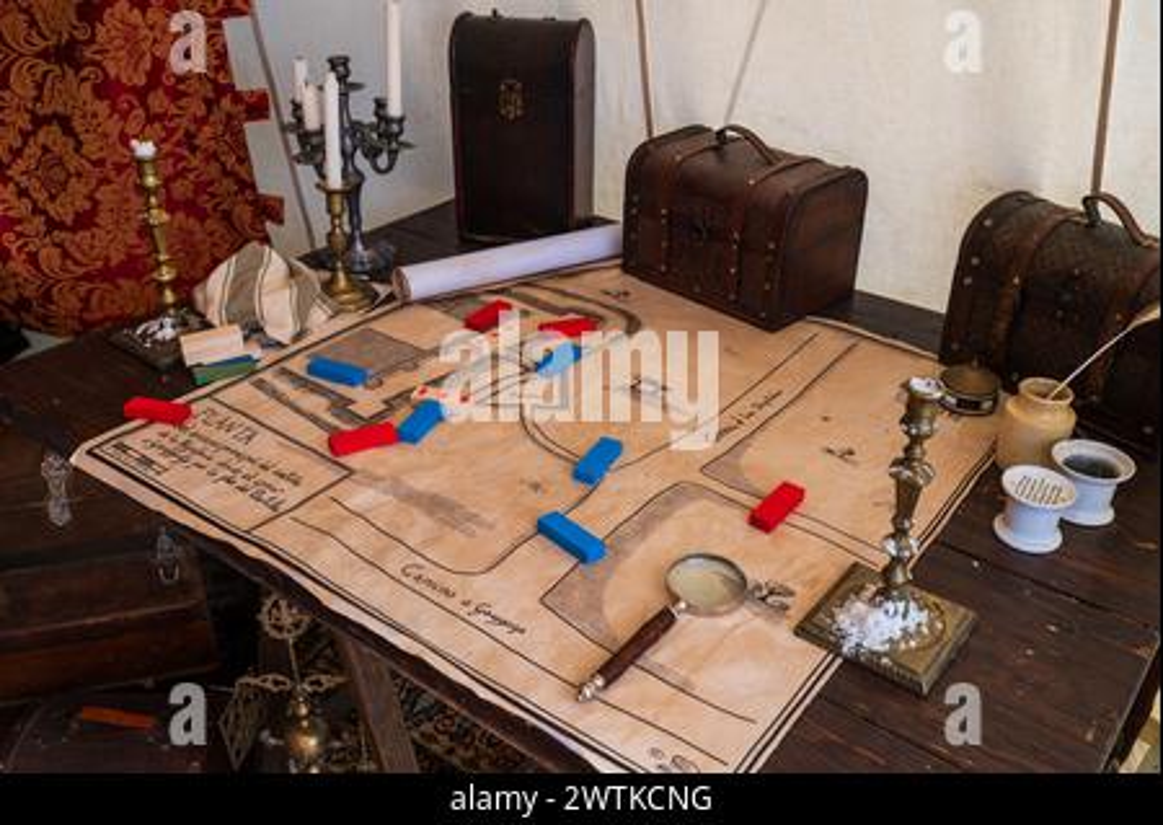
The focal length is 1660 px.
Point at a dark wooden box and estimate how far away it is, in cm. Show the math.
Pixel: (743, 223)
Opposite edges: (626, 192), (859, 257)
Apparent span = √((859 - 626)² + (257 - 192)²) = 242 px
True span ≈ 28.4 cm
Distance from the camera = focal length · true span / apparent span = 1660 · 28.4 / 242 = 194.8 cm
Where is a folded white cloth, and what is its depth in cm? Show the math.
Pixel: (264, 296)
Opposite edges: (200, 285), (337, 309)
Apparent span = √((337 - 200)² + (309 - 285)²) = 139 px
True span ≈ 16.5 cm
Distance from the camera = focal length · true span / apparent span = 1660 · 16.5 / 139 = 197.1 cm
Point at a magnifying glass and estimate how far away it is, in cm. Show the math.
Pixel: (691, 598)
Opposite edges: (577, 696), (743, 572)
Apparent span = √((743 - 577)² + (696 - 572)²) = 207 px
True span ≈ 19.5 cm
Distance from the camera = focal length · true span / apparent span = 1660 · 19.5 / 207 = 156.4 cm
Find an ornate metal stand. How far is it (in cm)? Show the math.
Pixel: (895, 578)
Opposite edges: (887, 676), (921, 378)
Apparent span = √((921 - 887)² + (676 - 378)²) = 300 px
True span ≈ 27.2 cm
Distance from the camera = focal length · true span / apparent span = 1660 · 27.2 / 300 = 150.5 cm
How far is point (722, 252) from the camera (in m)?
1.95
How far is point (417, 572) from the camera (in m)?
1.60
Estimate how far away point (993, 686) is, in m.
1.49
